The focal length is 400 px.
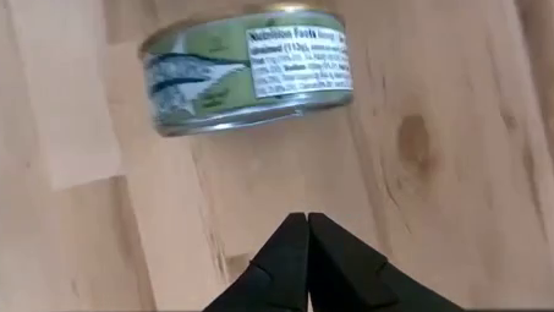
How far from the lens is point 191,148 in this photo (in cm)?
21.5

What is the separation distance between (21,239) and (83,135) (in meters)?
0.070

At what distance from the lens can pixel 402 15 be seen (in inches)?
8.17

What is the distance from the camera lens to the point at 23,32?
0.219m

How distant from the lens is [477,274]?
0.680 feet

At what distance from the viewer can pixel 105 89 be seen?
0.712 ft

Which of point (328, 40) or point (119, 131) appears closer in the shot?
point (328, 40)

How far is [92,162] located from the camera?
0.716ft

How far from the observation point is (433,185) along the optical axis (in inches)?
8.19

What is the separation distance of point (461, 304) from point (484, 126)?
0.094 meters

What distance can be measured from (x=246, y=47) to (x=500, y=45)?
14.7 centimetres

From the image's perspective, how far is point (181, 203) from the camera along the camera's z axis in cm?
21.6

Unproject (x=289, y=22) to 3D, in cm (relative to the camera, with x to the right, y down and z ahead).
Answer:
(0.4, -4.4, 13.3)

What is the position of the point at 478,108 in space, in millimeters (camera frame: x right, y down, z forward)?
(104, -25, 206)

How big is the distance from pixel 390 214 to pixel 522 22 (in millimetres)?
119

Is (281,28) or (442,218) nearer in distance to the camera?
(281,28)
